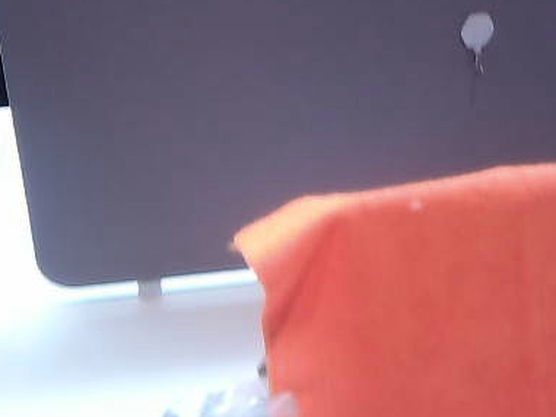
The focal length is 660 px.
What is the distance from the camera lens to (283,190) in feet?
2.08

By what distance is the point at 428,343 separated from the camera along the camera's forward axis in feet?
1.14

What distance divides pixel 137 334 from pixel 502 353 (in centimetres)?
34.8

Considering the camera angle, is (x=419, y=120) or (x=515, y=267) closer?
(x=515, y=267)

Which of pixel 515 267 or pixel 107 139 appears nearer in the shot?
pixel 515 267

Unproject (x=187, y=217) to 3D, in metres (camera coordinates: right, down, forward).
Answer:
(-0.086, 0.009, 0.623)

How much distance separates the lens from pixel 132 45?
0.54 meters

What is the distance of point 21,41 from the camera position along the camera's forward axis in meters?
0.52

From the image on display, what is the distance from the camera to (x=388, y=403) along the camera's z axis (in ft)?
1.14

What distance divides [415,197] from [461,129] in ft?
1.11

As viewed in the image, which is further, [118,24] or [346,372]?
[118,24]

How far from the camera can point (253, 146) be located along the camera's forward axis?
0.61 metres

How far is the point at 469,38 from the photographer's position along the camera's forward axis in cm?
60.6

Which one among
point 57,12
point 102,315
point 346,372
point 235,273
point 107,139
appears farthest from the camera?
point 235,273

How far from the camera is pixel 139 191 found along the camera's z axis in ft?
1.97

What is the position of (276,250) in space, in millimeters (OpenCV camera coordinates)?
(-1, 21, 330)

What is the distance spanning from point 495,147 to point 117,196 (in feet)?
1.22

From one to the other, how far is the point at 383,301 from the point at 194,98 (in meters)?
0.30

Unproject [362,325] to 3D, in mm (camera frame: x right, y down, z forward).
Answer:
(43, 60, 343)

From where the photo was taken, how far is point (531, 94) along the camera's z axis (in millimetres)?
649

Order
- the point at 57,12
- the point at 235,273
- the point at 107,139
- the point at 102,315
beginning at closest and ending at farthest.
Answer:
the point at 57,12
the point at 107,139
the point at 102,315
the point at 235,273

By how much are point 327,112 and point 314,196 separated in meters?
0.09

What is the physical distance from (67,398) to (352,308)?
11.48 inches
